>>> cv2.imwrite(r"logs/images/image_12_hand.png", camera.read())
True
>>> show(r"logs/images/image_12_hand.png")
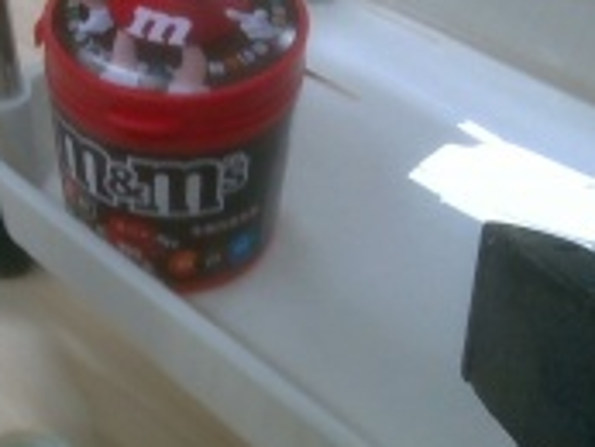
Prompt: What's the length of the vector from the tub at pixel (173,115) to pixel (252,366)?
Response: Around 5.9cm, point to point.

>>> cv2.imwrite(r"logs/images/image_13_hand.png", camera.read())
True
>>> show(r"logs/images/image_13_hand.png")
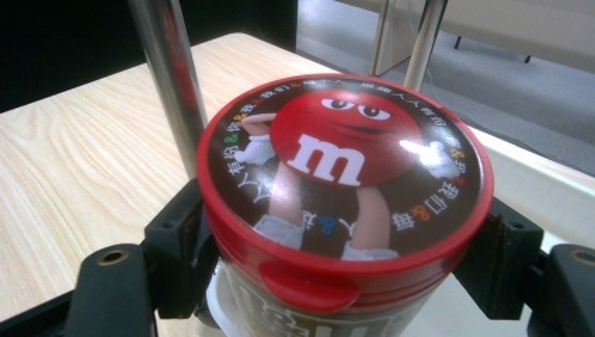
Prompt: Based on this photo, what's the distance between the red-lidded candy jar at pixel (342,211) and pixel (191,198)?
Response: Around 4.2cm.

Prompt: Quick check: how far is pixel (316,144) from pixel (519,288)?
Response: I'd say 5.8cm.

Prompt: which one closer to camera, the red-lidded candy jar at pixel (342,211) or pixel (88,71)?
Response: the red-lidded candy jar at pixel (342,211)

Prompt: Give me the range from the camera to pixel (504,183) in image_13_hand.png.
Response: Pixel (504,183) in image_13_hand.png sits about 23.2cm away.

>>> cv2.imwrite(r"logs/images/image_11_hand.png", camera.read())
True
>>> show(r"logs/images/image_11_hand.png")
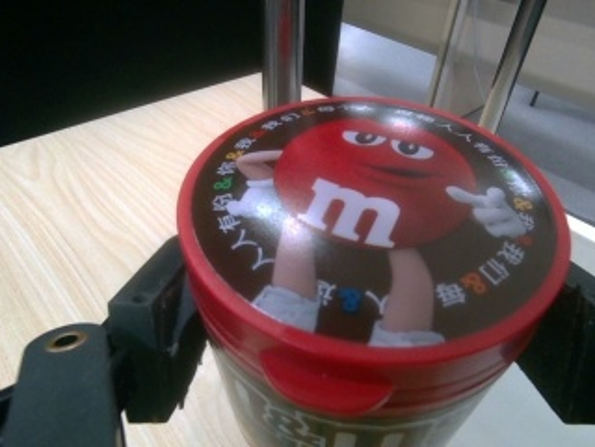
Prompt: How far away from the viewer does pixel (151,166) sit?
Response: That's 42.1cm.

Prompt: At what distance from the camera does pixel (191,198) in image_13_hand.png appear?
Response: Looks like 7.9cm.

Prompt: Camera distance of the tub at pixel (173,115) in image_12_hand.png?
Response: 16.8cm or so.

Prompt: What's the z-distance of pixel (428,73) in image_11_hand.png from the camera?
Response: Pixel (428,73) in image_11_hand.png sits about 244.3cm away.

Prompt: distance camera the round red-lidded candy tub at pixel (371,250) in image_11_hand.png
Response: 6.2cm, roughly.

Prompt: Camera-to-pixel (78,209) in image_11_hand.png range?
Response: That's 36.7cm.

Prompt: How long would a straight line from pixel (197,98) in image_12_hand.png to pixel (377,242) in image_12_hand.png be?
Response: About 10.4cm.

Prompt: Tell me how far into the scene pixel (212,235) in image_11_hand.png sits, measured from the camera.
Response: Around 6.4cm.

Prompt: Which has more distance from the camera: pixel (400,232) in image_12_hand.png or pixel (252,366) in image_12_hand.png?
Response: I think pixel (400,232) in image_12_hand.png.

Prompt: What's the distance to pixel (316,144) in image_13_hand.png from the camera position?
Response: It's 7.1cm away.

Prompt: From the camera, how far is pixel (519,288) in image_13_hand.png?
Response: The depth is 7.1cm.

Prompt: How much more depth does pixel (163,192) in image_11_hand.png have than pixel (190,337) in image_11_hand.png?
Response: Close to 31.1cm.

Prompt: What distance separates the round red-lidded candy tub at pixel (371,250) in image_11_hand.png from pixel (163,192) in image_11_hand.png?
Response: Close to 35.9cm.

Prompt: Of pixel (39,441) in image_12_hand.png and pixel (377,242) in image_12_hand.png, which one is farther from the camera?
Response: Pixel (377,242) in image_12_hand.png is further away.

